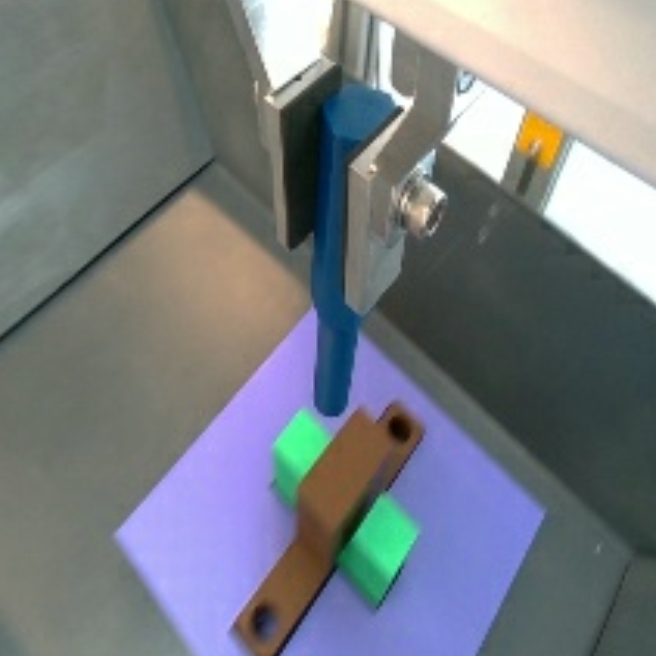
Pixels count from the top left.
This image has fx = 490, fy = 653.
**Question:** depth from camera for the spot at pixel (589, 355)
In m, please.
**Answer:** 0.391m

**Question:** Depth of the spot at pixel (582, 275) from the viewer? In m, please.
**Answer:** 0.374m

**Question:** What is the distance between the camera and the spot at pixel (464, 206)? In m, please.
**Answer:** 0.415m

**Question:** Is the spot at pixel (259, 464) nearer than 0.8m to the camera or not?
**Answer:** Yes

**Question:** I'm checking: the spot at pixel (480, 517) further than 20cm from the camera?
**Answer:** Yes

